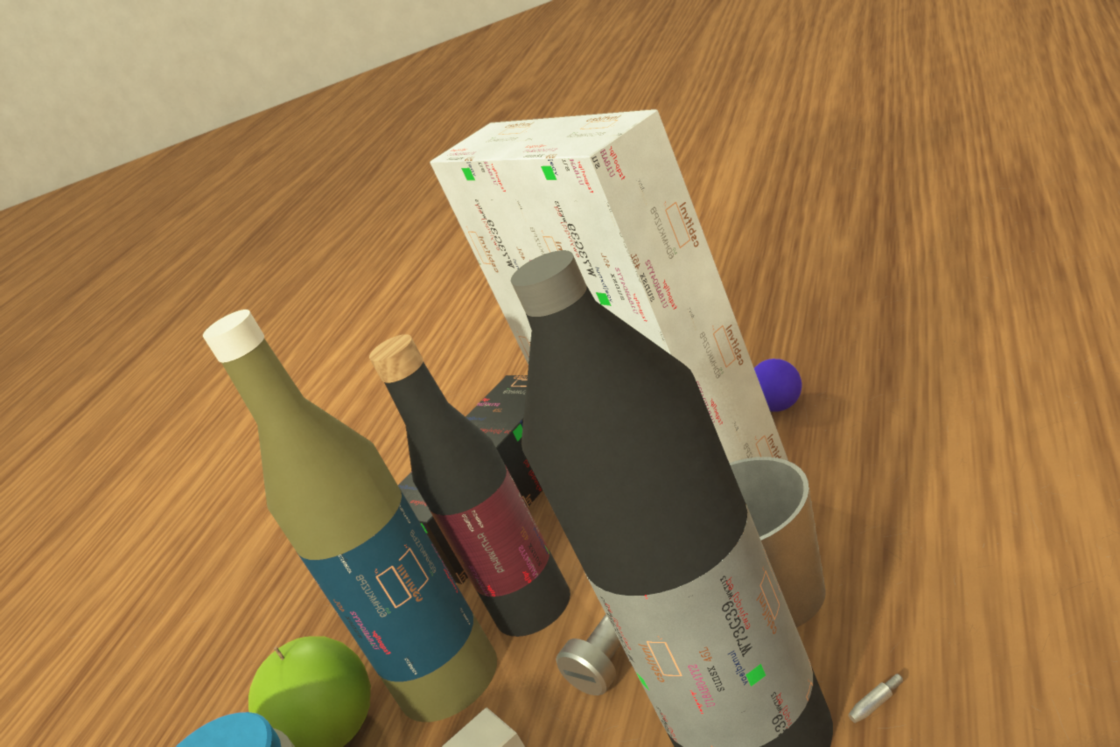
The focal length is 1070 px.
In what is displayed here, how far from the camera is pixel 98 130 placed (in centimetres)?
379.0

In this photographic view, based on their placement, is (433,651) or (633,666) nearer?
(633,666)

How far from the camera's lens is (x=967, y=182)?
108.3cm

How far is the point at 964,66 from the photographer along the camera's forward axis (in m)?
1.359

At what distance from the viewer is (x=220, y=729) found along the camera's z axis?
0.642m

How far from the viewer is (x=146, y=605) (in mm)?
1020

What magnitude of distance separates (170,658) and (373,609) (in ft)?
1.129

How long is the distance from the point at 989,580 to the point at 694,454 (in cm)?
26.2

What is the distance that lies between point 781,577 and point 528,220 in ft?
0.907

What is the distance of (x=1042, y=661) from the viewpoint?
0.574 m

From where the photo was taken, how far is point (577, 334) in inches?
18.41

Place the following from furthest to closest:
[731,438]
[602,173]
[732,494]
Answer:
[731,438] → [602,173] → [732,494]

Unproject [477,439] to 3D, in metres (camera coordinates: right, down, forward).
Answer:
(-0.055, 0.044, 0.710)

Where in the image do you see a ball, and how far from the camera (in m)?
(779, 383), 0.846 m

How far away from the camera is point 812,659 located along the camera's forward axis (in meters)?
0.639

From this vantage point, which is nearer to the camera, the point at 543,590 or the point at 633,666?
the point at 633,666

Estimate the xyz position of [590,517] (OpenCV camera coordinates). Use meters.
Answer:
(0.014, 0.065, 0.487)

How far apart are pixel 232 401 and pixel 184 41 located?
2521mm
